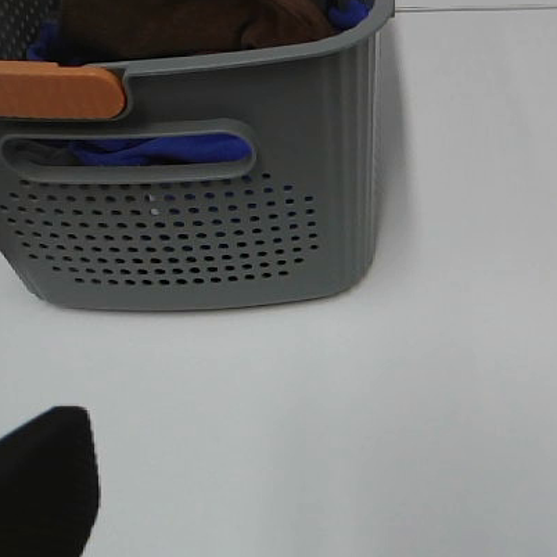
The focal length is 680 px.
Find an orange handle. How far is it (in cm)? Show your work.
Position in the image: (21, 87)
Endpoints: (26, 118), (28, 61)
Size in pixels = √((28 − 26)² + (118 − 61)²) = 57 px
Real size ≈ 2.5 cm
Depth = focal length × real size / size in pixels = 680 × 2.5 / 57 = 29.8 cm
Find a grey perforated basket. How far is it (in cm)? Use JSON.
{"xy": [194, 234], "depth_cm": 39.1}
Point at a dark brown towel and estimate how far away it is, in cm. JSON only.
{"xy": [194, 11], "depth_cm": 48.3}
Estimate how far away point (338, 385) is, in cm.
41.6
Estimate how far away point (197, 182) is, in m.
0.360
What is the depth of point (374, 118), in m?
0.384
